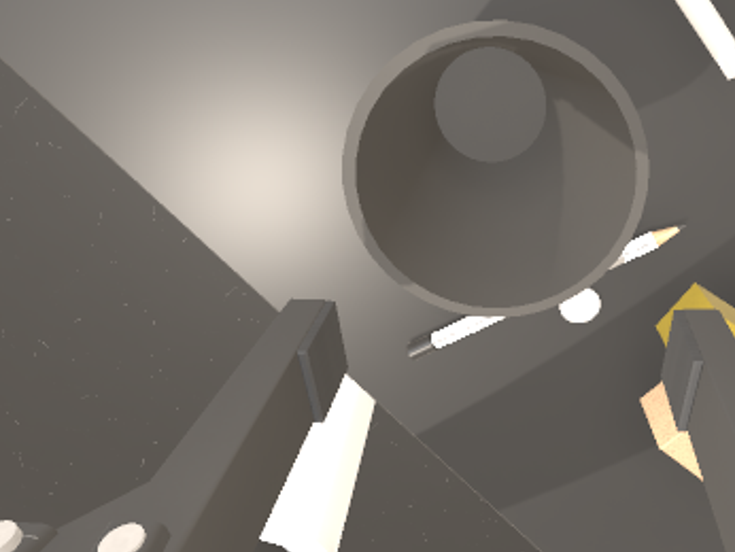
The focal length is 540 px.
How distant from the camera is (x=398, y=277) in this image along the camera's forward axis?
0.463 ft

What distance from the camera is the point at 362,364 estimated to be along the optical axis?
11.31 inches

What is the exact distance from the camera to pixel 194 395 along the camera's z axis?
3.810 feet

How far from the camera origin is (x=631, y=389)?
0.265 metres

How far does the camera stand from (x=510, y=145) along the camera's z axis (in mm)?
217

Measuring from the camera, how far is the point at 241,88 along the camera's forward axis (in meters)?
0.234

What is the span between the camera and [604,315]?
24.8 centimetres

